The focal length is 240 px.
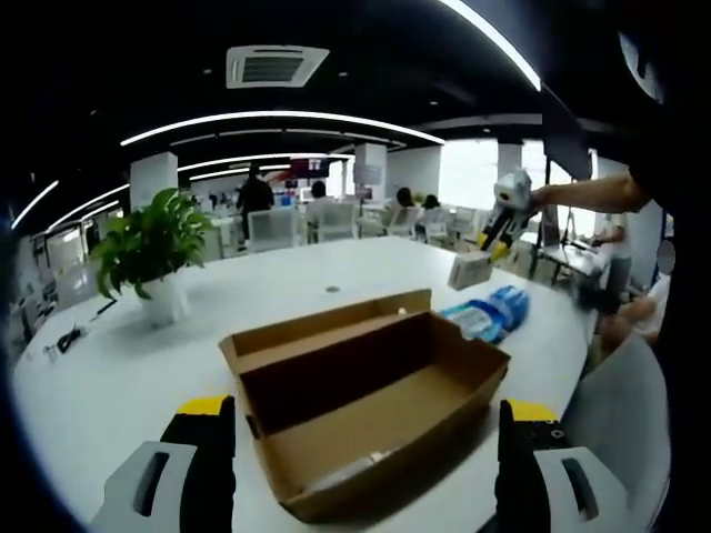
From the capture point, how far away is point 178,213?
42.8 cm

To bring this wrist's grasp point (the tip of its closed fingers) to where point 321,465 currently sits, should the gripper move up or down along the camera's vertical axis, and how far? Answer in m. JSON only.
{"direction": "down", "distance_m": 0.143}

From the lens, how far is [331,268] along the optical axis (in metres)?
0.832

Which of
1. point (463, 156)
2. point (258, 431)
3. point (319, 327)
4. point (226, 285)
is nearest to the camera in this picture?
point (258, 431)

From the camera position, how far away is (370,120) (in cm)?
362.2

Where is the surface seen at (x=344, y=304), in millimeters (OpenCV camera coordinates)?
(-57, 32, 576)

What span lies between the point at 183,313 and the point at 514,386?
75.5 centimetres

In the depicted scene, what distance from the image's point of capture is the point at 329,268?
2.726ft

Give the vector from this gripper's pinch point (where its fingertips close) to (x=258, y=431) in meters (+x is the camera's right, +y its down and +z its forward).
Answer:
(-0.098, 0.077, 0.047)

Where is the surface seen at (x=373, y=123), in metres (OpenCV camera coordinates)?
(0.112, -3.295, 3.744)

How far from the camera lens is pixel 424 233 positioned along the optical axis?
3.545 metres

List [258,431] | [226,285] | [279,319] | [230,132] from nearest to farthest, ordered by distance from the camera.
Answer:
[258,431] → [279,319] → [226,285] → [230,132]

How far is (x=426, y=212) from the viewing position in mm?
3395

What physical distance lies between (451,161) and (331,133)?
285.1 cm

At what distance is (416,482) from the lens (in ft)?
0.621

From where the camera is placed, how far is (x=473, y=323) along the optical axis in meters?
0.428

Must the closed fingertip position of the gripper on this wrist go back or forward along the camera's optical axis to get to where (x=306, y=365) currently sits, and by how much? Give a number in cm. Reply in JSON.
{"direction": "forward", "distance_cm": 14.2}

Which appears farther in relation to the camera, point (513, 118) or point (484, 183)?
point (484, 183)

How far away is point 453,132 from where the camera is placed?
4.228 m

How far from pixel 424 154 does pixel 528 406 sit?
6.265 meters

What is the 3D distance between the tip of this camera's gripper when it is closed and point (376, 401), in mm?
206

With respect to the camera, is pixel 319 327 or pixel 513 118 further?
pixel 513 118

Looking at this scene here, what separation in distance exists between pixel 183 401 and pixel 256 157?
22.145 ft

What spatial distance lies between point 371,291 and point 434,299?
0.175 metres

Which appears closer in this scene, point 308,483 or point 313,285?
point 308,483

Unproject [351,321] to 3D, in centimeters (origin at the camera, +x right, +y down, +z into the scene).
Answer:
(-3.3, 5.9, 46.9)

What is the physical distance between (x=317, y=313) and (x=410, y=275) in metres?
0.424
